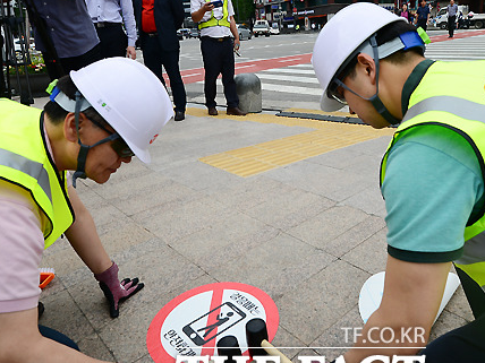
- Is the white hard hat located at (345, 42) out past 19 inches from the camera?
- Yes.
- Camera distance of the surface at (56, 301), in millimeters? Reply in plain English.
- Along the camera's viewing axis, the surface at (56, 301) is 1575 millimeters out.
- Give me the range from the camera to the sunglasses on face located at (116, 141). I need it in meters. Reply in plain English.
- The sunglasses on face located at (116, 141) lies at roughly 1.210 meters from the camera.
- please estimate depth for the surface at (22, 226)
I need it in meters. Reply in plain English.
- The surface at (22, 226) appears at a camera distance of 1.043 meters.
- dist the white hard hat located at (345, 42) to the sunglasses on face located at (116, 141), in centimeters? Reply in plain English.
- Between the white hard hat located at (345, 42) and the sunglasses on face located at (116, 141), the distance is 59.3 centimeters.
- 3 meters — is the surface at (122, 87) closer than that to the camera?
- Yes.
